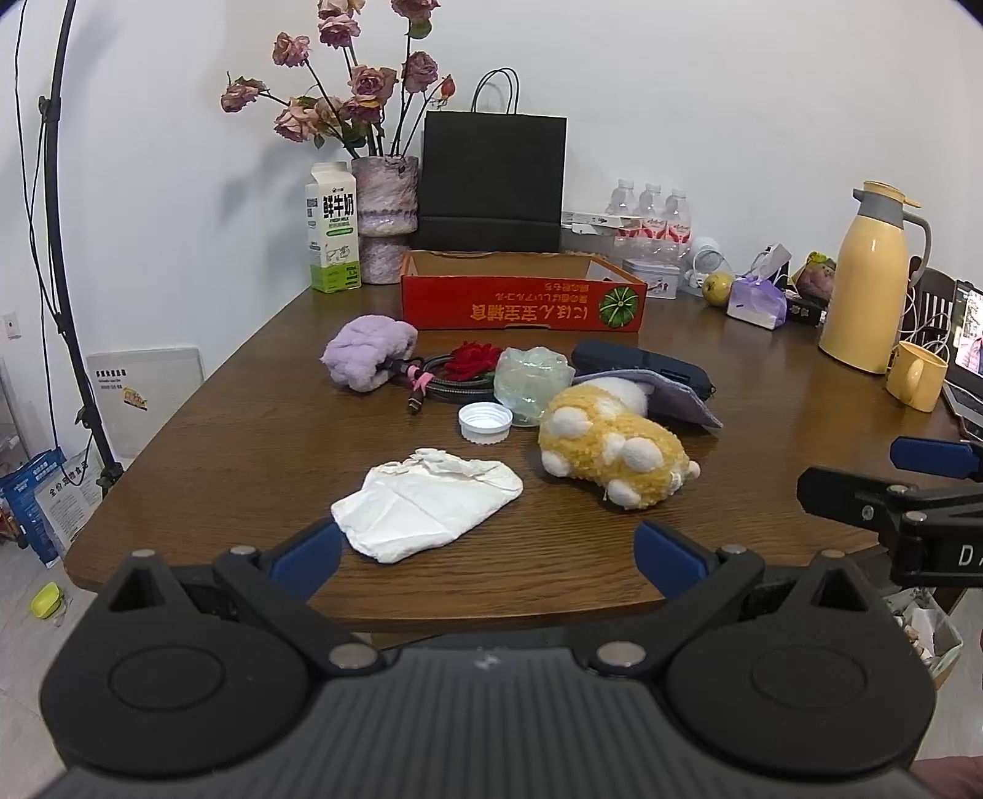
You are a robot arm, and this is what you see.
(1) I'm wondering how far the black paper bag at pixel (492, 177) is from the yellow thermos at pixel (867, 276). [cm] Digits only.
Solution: 67.1
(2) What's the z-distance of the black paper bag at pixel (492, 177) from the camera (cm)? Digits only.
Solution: 75.0
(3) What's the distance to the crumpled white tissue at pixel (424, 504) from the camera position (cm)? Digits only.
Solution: 27.0
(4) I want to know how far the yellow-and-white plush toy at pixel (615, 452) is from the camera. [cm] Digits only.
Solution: 27.5
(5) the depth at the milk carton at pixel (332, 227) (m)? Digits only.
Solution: 0.723
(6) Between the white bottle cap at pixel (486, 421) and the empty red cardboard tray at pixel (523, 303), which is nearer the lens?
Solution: white bottle cap
